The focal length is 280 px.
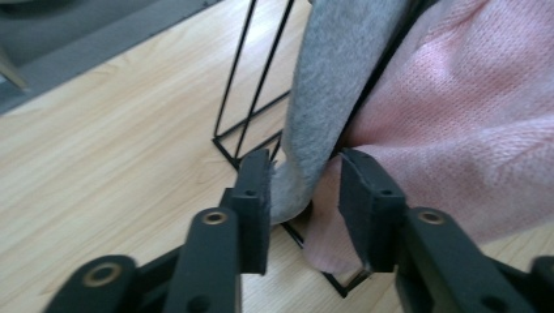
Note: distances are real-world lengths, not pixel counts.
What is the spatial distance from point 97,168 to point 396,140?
0.239m

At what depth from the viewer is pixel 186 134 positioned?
253 mm

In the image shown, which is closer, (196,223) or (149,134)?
(196,223)

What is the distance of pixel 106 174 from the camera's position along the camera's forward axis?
23.5 cm

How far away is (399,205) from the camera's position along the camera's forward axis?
0.071 metres

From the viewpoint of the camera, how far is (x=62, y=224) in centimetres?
21.5

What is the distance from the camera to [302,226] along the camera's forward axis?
0.210 metres

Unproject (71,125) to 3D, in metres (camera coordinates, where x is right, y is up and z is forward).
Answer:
(-0.191, 0.029, 0.261)

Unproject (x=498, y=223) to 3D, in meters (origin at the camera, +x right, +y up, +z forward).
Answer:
(0.068, -0.021, 0.087)

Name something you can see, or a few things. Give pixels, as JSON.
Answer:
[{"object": "pink cloth", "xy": [471, 131]}]

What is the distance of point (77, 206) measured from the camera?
0.222 meters

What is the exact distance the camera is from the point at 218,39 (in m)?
0.316

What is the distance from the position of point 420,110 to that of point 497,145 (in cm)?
3.1

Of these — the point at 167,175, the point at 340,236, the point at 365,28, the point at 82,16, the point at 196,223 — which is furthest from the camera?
the point at 82,16

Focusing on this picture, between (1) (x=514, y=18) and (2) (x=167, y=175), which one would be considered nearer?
(1) (x=514, y=18)

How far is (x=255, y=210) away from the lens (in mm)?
74

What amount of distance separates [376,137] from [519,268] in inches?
6.98

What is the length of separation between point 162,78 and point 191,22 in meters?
0.091
